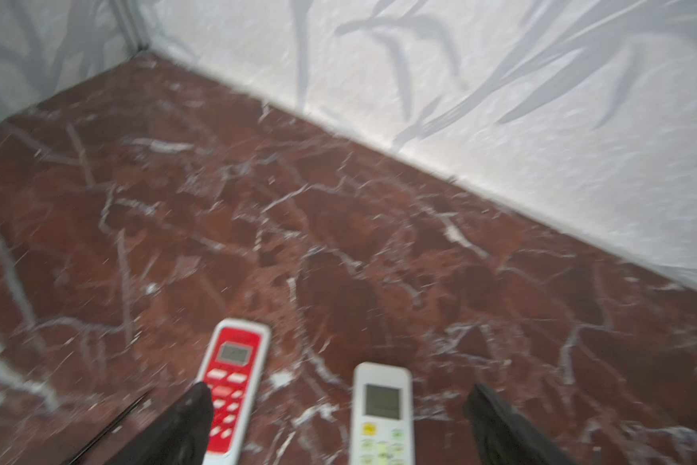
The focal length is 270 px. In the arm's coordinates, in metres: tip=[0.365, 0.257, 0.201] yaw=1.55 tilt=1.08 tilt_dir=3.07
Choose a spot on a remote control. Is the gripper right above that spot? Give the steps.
Remote control: pixel (382, 450)
Spot straight below the gripper: (315, 425)
Gap right in the picture ≈ 0.059 m
Gap up in the picture ≈ -0.019 m
Picture right, in the arm's axes = (cos(yaw), sin(yaw)) = (cos(1.55), sin(1.55)) = (0.021, 1.000)
Picture up, in the arm's axes = (-sin(yaw), cos(yaw)) = (-1.000, 0.021)
Move = gap right × picture right + gap up × picture up = 0.059 × (0.021, 1.000) + (-0.019) × (-1.000, 0.021) = (0.020, 0.059) m
Goal = tip + move = (0.365, 0.257) + (0.020, 0.059) = (0.385, 0.316) m
Length of the move = √(0.020² + 0.059²) = 0.062 m
Lined up (within 0.02 m)? 0.062 ≥ 0.02, so no
